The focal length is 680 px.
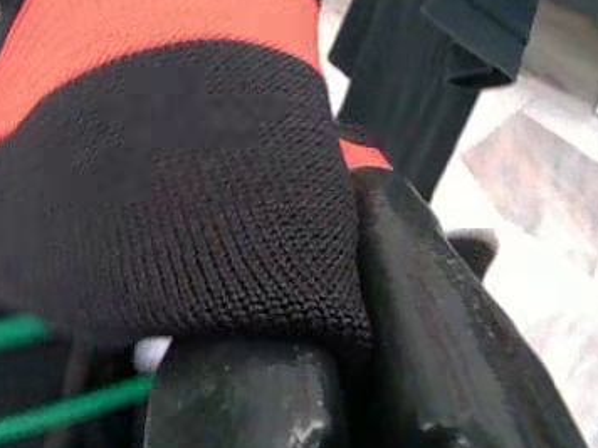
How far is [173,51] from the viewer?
76 mm

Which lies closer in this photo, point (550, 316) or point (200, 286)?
point (200, 286)

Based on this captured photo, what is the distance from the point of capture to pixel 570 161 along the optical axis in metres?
1.219

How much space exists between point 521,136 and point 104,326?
1248 millimetres

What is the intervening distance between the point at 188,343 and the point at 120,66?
36 millimetres

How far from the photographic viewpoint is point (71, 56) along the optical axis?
83 millimetres

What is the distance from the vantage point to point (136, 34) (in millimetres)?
79

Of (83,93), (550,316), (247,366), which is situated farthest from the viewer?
(550,316)

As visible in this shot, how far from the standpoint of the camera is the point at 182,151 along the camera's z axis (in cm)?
6.8

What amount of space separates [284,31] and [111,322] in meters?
0.042

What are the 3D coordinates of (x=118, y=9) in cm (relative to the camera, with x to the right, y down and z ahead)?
(-2.3, -2.7, 8.2)

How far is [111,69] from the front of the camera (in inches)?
3.03

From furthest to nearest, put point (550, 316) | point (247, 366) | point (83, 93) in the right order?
point (550, 316)
point (83, 93)
point (247, 366)

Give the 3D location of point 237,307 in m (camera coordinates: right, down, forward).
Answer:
(-0.005, 0.007, 0.058)

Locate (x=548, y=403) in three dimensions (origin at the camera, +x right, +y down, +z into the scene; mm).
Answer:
(22, 16, 63)

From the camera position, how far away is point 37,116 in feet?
0.271

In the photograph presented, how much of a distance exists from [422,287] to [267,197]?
17 mm

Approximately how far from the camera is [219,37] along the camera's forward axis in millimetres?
78

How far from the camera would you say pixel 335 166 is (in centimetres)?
7.2

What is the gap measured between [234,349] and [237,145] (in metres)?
0.021

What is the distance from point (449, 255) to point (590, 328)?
106.0cm

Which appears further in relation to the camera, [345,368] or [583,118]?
[583,118]
